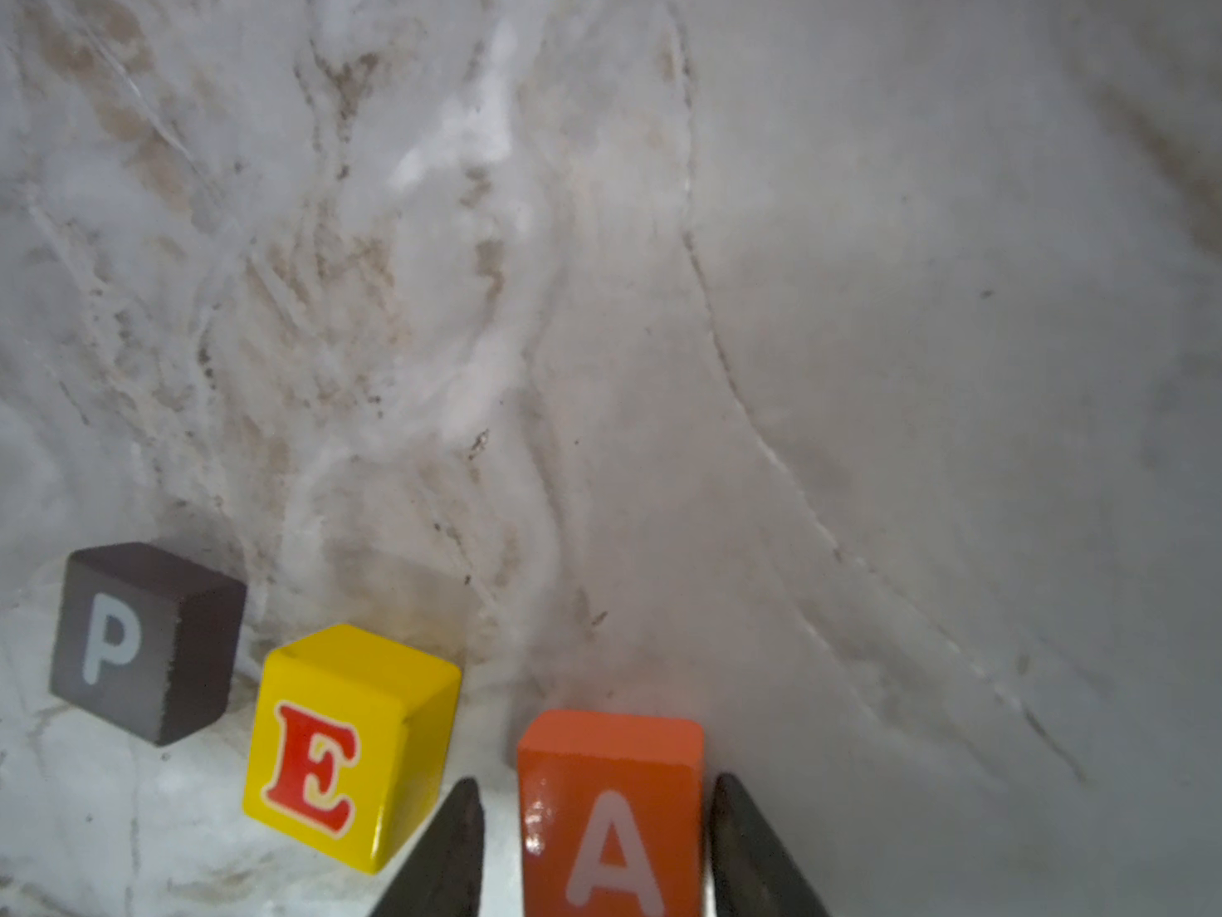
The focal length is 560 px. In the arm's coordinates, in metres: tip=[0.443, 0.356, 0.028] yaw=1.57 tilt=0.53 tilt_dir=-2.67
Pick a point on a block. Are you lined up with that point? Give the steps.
Block: pixel (611, 834)
Where the gripper would land: (600, 807)
Gap right in the picture ≈ 0.004 m
Gap up in the picture ≈ 0.001 m
Picture right, in the arm's axes = (cos(yaw), sin(yaw)) = (cos(1.57), sin(1.57)) = (0.001, 1.000)
Picture up, in the arm's axes = (-sin(yaw), cos(yaw)) = (-1.000, 0.001)
Move = gap right × picture right + gap up × picture up = 0.004 × (0.001, 1.000) + 0.001 × (-1.000, 0.001) = (-0.001, 0.004) m
Target = tip + move = (0.443, 0.356) + (-0.001, 0.004) = (0.442, 0.360) m
Length of the move = √((-0.001)² + 0.004²) = 0.004 m
Lined up (within 0.02 m)? 0.004 < 0.02, so yes
